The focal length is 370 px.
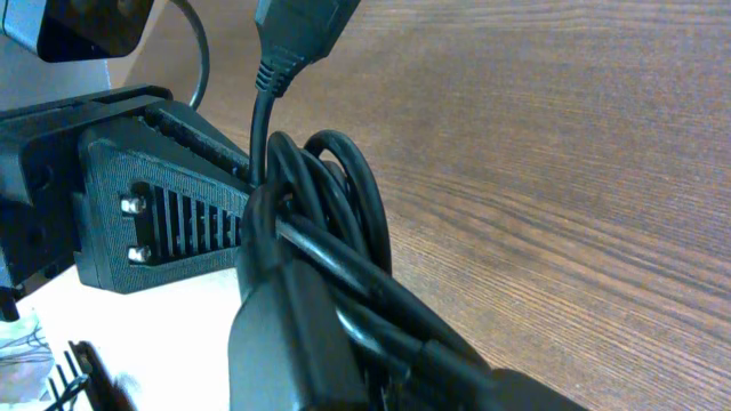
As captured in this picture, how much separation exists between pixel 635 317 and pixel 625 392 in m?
0.038

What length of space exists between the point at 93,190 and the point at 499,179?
0.754 ft

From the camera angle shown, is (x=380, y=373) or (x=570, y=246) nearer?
(x=380, y=373)

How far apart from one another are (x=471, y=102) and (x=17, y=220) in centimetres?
27.4

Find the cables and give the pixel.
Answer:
(332, 211)

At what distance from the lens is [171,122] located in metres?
0.144

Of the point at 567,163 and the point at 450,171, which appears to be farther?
the point at 450,171

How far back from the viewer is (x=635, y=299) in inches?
7.69

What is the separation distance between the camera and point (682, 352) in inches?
7.06

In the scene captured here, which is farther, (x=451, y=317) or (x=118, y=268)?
(x=451, y=317)

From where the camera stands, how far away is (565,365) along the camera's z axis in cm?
20.3

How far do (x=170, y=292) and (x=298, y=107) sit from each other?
260 millimetres

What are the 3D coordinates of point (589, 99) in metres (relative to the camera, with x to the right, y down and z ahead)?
(0.150, -0.069, 0.242)

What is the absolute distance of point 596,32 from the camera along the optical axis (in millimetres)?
253

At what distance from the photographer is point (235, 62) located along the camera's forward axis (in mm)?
522

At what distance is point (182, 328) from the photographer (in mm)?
396

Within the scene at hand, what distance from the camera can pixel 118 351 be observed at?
450 millimetres

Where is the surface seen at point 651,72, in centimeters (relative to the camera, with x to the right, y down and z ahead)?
(17.9, -8.2, 22.7)
